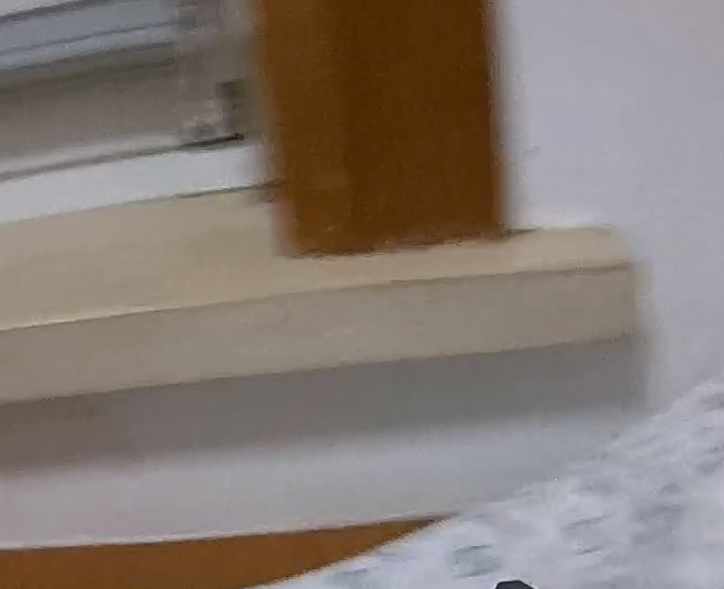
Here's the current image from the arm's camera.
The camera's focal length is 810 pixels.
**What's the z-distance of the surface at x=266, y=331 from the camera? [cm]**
roughly 28.6 cm

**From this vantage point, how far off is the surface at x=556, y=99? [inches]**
roughly 10.3 in

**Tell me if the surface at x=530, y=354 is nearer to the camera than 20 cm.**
nope

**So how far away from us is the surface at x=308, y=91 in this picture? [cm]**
roughly 27.0 cm

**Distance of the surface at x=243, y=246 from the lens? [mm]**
roughly 314 mm

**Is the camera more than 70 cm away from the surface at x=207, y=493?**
nope

